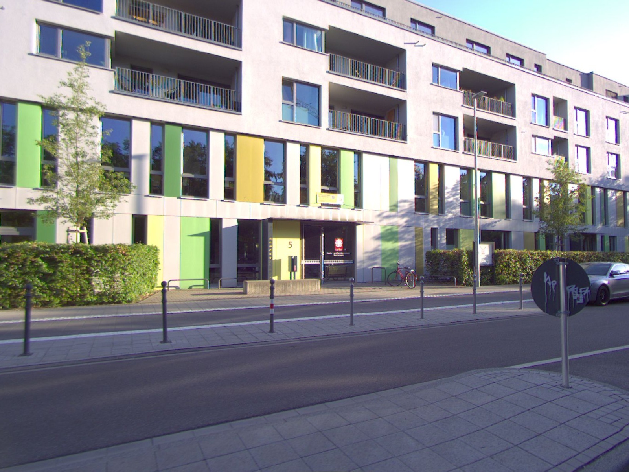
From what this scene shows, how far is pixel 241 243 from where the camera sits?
41.7 metres

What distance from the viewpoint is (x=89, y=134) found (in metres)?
15.2

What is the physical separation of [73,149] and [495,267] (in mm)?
18459

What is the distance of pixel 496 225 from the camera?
82.3 ft

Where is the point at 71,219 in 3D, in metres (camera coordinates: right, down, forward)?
(-7.64, -0.50, 12.57)

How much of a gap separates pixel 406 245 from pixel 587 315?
12.4 metres

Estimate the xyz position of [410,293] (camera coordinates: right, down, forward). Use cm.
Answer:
(344, 199, 1374)

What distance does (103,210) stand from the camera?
50.2 ft

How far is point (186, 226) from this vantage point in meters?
16.6

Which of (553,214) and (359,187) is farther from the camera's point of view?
(553,214)

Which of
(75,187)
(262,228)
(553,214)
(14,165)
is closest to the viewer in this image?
(75,187)

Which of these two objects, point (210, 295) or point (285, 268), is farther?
point (285, 268)

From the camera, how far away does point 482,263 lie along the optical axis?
62.6 feet

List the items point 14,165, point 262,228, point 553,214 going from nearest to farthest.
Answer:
point 14,165 < point 262,228 < point 553,214

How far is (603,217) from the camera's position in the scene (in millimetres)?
30938

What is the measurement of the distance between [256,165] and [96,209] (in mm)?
6699

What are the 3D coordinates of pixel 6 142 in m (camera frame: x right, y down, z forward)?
(-10.82, -3.14, 14.19)

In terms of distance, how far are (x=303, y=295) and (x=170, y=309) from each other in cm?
443

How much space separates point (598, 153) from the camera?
30.6 meters

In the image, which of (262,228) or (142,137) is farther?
(262,228)

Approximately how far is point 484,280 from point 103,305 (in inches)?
677

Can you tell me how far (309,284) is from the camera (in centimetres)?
1537

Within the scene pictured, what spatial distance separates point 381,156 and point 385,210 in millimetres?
2856
